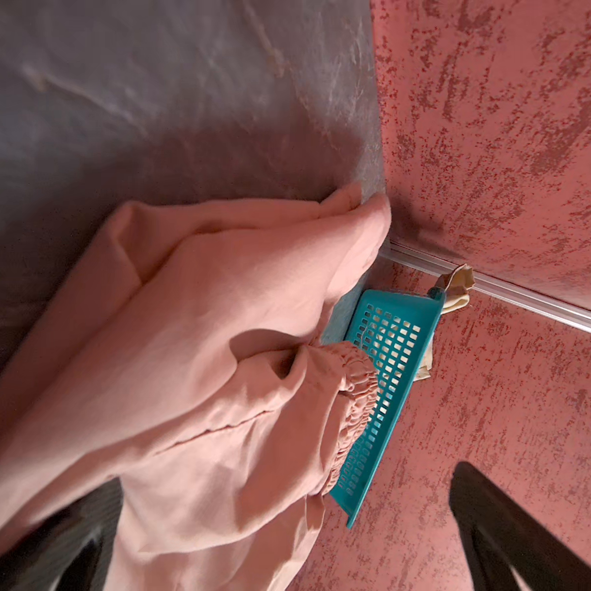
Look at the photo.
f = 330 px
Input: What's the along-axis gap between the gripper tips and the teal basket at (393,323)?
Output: ~331 mm
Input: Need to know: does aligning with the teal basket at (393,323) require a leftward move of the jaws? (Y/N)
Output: N
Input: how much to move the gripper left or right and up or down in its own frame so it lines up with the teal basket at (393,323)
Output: right by 154 mm, down by 153 mm
